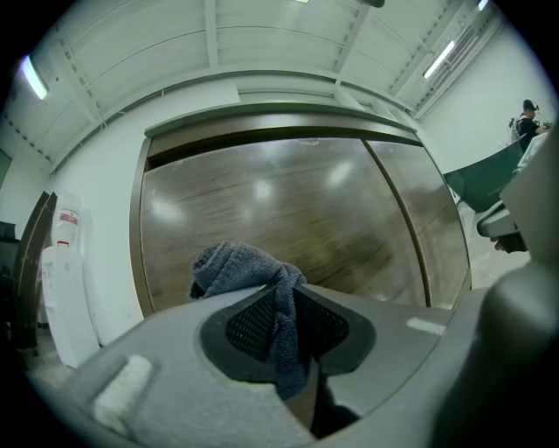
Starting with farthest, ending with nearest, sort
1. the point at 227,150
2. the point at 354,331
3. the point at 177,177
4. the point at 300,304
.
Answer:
the point at 227,150 > the point at 177,177 > the point at 300,304 > the point at 354,331

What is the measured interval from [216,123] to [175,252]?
0.181 meters

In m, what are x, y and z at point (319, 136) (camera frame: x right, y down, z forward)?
(0.062, -0.137, 0.186)

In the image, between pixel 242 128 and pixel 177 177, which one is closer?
pixel 177 177

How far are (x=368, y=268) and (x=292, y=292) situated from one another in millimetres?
101

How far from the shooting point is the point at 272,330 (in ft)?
0.309

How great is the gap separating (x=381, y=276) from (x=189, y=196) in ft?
0.812

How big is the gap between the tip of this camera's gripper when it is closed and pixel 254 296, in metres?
0.037

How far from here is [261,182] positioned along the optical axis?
142 mm

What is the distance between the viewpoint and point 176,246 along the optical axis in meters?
0.108

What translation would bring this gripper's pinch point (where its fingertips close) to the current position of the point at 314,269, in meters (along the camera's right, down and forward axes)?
(0.026, -0.004, 0.017)

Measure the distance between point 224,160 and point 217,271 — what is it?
0.408 feet

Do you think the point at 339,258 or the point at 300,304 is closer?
the point at 300,304

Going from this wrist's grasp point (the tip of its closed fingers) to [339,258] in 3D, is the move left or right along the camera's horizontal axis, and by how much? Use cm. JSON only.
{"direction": "right", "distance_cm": 5.6}

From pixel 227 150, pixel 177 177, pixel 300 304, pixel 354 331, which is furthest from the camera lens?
pixel 227 150

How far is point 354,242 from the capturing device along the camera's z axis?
143 mm

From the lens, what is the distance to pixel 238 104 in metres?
0.160

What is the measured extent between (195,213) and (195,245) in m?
0.033

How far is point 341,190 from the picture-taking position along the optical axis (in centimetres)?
16.0

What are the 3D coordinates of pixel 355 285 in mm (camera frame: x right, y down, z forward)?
(84, 74, 129)

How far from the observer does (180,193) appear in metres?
0.122

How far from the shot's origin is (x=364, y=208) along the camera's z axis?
15.9 centimetres

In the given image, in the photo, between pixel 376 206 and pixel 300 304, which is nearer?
pixel 300 304

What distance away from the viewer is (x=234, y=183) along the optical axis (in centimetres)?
13.6

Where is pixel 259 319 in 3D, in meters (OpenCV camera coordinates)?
(-0.015, 0.069, 0.079)

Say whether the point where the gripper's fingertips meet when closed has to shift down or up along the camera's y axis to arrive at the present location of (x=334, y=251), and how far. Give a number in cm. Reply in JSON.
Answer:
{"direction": "up", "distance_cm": 2.0}

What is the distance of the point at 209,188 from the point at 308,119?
194 mm
